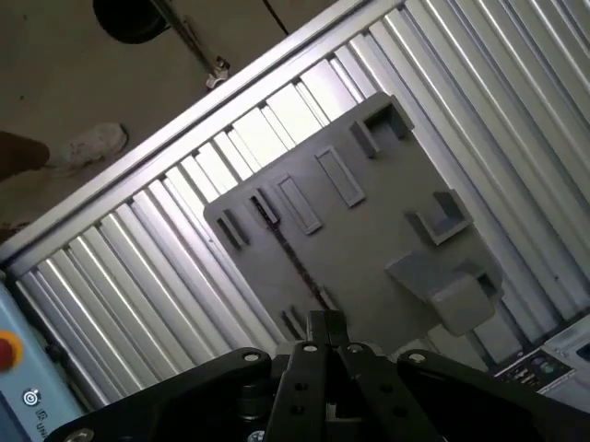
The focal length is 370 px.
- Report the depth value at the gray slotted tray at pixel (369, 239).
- Approx. 341mm
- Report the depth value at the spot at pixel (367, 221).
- Approx. 340mm
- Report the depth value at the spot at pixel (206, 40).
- Approx. 1122mm
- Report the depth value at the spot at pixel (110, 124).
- Approx. 1106mm
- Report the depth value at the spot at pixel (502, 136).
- Approx. 340mm
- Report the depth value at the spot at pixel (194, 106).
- Approx. 345mm
